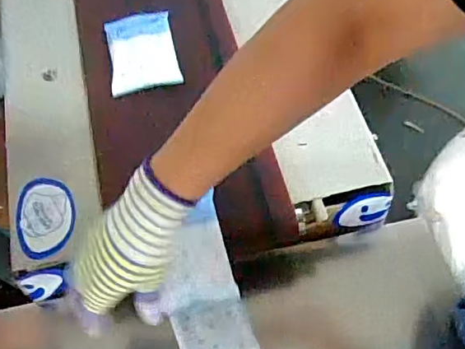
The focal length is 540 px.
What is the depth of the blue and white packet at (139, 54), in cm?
68.6
